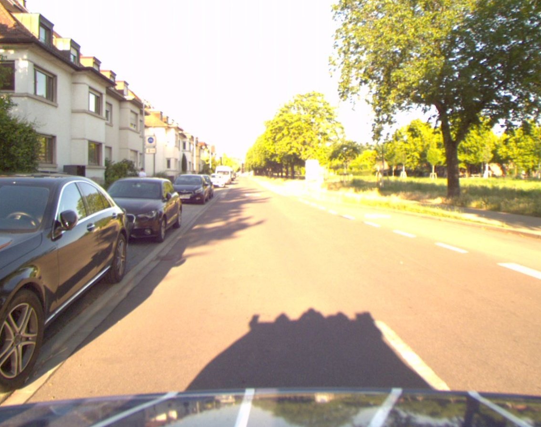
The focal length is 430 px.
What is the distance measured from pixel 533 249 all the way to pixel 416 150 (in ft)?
245

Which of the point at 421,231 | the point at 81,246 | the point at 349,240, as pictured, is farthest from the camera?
the point at 421,231

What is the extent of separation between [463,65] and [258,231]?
11.1 metres

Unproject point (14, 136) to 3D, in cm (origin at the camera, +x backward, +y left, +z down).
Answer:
(-1069, 659, -198)

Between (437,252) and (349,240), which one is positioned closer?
(437,252)

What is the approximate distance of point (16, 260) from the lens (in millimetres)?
3736

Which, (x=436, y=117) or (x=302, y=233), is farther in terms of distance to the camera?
(x=436, y=117)

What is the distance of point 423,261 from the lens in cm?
781

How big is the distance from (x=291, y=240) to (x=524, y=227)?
234 inches

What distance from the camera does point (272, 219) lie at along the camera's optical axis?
49.2ft

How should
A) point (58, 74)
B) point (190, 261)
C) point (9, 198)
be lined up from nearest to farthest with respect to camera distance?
point (9, 198) < point (190, 261) < point (58, 74)

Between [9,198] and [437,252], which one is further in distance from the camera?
[437,252]

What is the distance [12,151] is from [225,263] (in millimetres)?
6463

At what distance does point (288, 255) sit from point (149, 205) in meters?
3.38

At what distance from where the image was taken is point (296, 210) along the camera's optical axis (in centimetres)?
1805

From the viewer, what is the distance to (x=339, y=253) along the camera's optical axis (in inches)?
342

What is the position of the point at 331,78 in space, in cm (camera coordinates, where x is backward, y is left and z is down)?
(-1925, -269, -612)

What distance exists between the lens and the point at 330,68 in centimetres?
1936

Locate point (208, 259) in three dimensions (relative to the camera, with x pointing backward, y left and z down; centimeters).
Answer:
(-860, 124, 87)

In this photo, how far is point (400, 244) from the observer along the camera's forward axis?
977 cm

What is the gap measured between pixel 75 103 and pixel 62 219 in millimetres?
19535

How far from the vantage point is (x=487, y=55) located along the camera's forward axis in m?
16.6

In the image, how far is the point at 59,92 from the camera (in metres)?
20.7
